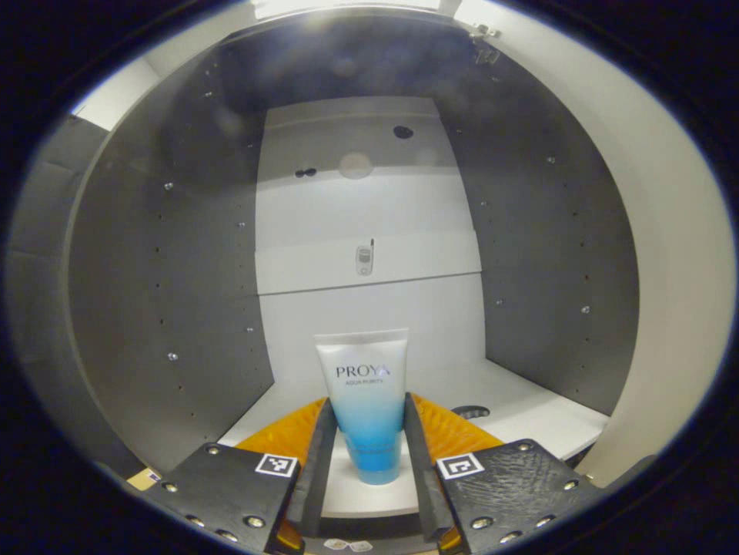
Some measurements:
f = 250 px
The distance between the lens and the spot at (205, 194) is 219 mm.
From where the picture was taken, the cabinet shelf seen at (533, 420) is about 158 mm away.
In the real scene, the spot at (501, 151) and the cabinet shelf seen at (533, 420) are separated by 350 mm, point to point.
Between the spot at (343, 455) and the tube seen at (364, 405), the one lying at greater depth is the spot at (343, 455).
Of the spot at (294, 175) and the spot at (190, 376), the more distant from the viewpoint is the spot at (294, 175).
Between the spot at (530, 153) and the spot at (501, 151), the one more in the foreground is the spot at (530, 153).
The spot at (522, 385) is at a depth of 237 mm.
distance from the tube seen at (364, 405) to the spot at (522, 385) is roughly 241 mm
